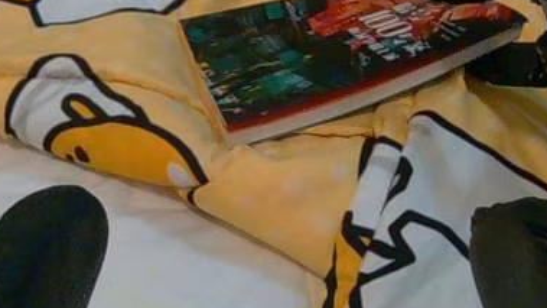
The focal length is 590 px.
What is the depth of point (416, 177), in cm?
31.4
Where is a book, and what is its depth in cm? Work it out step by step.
Position in the image: (293, 64)
Endpoints: (206, 83), (519, 13)
Apparent size = √((519 − 206)² + (83 − 13)²) = 321 px
True size ≈ 20.4 cm
Distance = focal length × true size / apparent size = 590 × 20.4 / 321 = 37.5 cm
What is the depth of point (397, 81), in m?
0.351
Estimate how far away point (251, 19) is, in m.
0.427
